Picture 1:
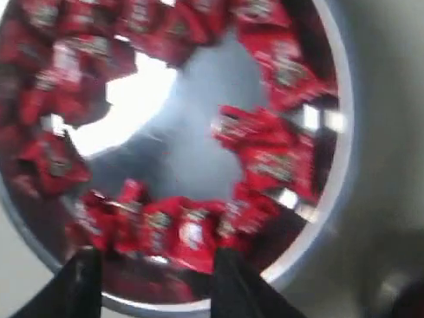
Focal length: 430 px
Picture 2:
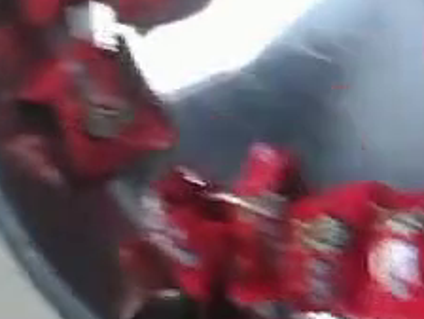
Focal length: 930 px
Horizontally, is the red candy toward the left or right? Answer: left
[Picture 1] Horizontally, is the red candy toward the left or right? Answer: left
